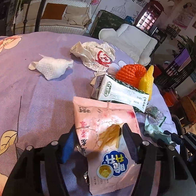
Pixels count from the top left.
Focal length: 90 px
Looking through the camera, the red logo at pixel (100, 58) is about 223 mm away.
The Euclidean distance from the pink snack bag at pixel (106, 136) to the point at (141, 34) measures 1938 mm.
Seen from the camera, the flattened milk carton at pixel (121, 93) lies at a depth of 159 mm.
Measured in 3D, the distance from the wadded white tissue at pixel (52, 68) to the red logo at pixel (100, 58) is 123 mm.
In this image, the wadded white tissue at pixel (52, 68) is behind the pink snack bag at pixel (106, 136) by roughly 43 mm.
The distance between the camera and the point at (137, 74) comes out to 207 mm.
In the comparison between the point at (166, 101) and the point at (80, 138), the closer to the camera is the point at (80, 138).
